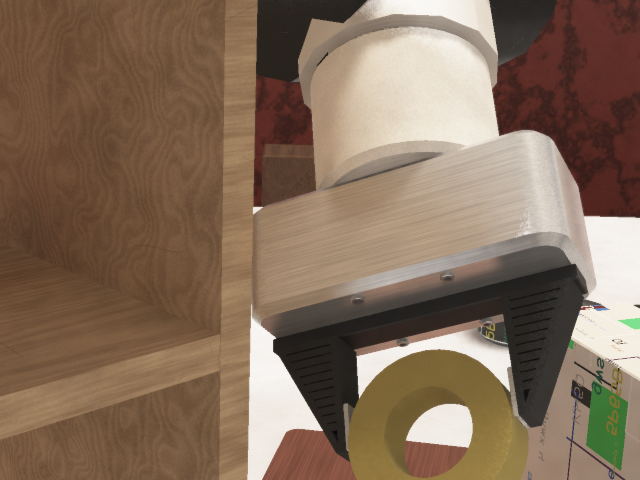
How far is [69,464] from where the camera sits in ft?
1.397

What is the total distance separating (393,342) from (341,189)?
65 millimetres

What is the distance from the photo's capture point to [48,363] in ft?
1.052

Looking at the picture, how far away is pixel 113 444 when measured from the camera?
15.81 inches

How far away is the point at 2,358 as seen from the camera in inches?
12.72

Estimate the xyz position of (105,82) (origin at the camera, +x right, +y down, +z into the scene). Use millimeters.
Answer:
(-69, -50, 369)

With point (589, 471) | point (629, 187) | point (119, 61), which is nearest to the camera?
point (119, 61)

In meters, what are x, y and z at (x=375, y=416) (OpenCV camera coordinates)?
(0.019, 0.062, 0.403)

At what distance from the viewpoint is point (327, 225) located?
1.388 feet

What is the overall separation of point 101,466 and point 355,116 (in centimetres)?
15.7

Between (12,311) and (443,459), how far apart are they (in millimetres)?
417

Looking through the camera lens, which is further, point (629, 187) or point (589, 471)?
point (629, 187)

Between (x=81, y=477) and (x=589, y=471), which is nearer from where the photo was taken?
(x=81, y=477)

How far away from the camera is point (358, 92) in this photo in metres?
0.434

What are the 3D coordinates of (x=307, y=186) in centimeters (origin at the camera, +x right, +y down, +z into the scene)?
(-2.6, -11.3, 243.9)

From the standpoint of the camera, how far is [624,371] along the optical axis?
49.7cm

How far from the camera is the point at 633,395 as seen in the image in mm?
492

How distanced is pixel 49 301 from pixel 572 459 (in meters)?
0.278

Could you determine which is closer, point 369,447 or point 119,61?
point 119,61

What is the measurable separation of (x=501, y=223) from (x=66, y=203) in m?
0.149

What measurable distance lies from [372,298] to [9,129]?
145mm

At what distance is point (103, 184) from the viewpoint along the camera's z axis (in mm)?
380

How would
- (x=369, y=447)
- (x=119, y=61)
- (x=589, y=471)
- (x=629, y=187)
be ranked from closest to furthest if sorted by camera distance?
(x=119, y=61)
(x=369, y=447)
(x=589, y=471)
(x=629, y=187)
